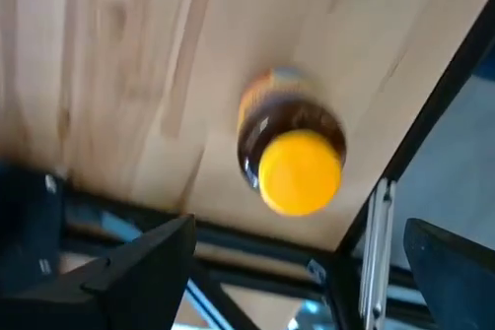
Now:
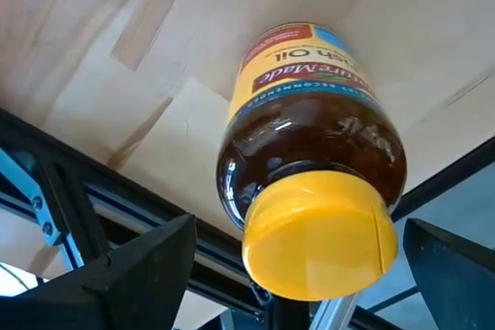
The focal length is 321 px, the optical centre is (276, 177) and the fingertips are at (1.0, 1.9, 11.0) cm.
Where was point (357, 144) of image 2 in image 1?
[311, 123]
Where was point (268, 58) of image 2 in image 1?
[250, 95]
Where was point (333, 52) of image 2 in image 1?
[285, 79]
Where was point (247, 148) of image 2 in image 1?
[249, 145]
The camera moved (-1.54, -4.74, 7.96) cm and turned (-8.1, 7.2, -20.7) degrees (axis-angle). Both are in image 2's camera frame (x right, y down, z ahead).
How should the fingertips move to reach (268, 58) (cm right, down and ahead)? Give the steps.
Match in image 1: (250, 95)
Lens distortion: small
Corrected for the turn = (250, 95) rotated by (8.1, -7.2, 20.7) degrees = (249, 32)
Disparity in y = 32 - 58 = -26 px
Pixels from centre = 32 - 177 = -145 px
Depth = (focal length * move down - pixels from centre * move ahead) / disparity = (321 * (-4.74) - (-145) * 7.96) / (-26) = (-1521.54 - (-1154.2)) / (-26) = -367.34 / (-26) = 14.1 cm
Right of the camera = (x - centre x) * depth / focal length = (268 - 276) * 14.1 / 321 = -0.4 cm
Down from the camera = (y - centre y) * depth / focal length = (58 - 177) * 14.1 / 321 = -5.2 cm
Offset = (right, down, depth) - fingertips = (-0.4, -5.2, 14.1) - (1.0, 1.9, 11.0) = (-1.4, -7.1, 3.1) cm
Between the fingers? no
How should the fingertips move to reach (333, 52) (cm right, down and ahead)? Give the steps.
Match in image 1: (285, 79)
Lens distortion: small
Corrected for the turn = (285, 79) rotated by (8.1, -7.2, 20.7) degrees = (289, 31)
Disparity in x = 289 - 333 = -44 px
Pixels from centre = 289 - 276 = 13 px
Depth = (focal length * move right - pixels from centre * move ahead) / disparity = (321 * (-1.54) - 13 * 7.96) / (-44) = (-494.34 - 103.48) / (-44) = -597.82 / (-44) = 13.6 cm
Right of the camera = (x - centre x) * depth / focal length = (333 - 276) * 13.6 / 321 = 2.4 cm
Down from the camera = (y - centre y) * depth / focal length = (52 - 177) * 13.6 / 321 = -5.3 cm
Offset = (right, down, depth) - fingertips = (2.4, -5.3, 13.6) - (1.0, 1.9, 11.0) = (1.4, -7.2, 2.6) cm
Between the fingers? no
